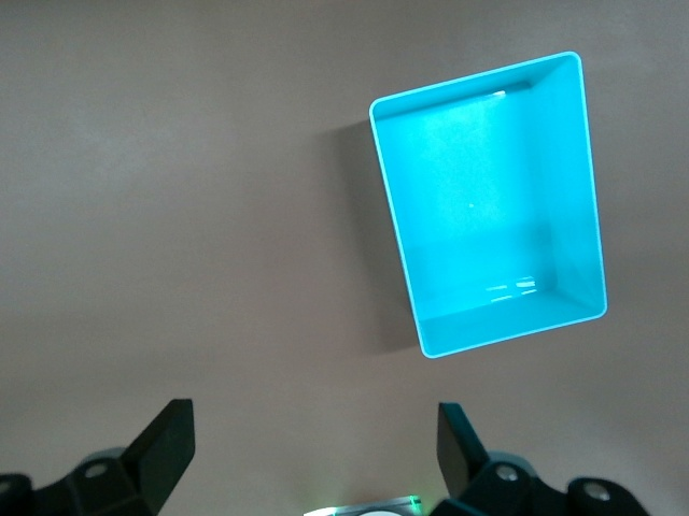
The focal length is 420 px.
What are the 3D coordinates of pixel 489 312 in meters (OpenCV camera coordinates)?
(0.203, 0.075, 0.594)

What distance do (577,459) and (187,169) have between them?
762mm

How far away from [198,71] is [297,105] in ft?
0.444

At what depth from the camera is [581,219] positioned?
20.52 inches

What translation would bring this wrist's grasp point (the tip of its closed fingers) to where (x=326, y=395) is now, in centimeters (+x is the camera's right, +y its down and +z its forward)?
(-2.1, 15.0, 48.1)

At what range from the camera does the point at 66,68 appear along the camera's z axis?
0.535 meters

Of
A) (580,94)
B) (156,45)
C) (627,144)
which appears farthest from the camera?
(627,144)

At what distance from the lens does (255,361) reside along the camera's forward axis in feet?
2.065

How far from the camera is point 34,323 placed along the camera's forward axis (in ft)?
1.986

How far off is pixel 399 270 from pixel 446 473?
0.476 m

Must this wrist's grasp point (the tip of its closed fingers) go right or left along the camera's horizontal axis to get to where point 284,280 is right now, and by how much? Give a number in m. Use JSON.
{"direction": "left", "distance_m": 0.079}

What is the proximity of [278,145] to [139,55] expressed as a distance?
0.688ft

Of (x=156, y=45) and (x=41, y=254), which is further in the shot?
(x=41, y=254)

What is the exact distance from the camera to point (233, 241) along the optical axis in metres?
0.590

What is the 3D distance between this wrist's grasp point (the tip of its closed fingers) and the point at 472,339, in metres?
0.412

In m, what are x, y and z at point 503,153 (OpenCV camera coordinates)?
(0.216, -0.148, 0.574)

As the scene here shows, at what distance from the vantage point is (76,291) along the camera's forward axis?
598 millimetres

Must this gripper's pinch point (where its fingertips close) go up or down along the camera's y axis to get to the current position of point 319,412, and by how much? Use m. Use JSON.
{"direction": "down", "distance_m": 0.180}

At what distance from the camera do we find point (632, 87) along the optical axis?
562mm

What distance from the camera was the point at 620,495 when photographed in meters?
0.093

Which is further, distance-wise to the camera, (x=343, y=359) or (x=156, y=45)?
(x=343, y=359)

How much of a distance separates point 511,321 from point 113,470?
0.527 metres

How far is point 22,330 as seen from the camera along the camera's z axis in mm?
607

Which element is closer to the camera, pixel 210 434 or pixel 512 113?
pixel 512 113

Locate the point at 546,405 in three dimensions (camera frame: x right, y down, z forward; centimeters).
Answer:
(31.9, 23.4, 66.1)

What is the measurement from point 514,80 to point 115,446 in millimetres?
792

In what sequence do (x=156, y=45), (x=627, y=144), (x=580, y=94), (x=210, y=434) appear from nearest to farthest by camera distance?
(x=580, y=94) < (x=156, y=45) < (x=627, y=144) < (x=210, y=434)
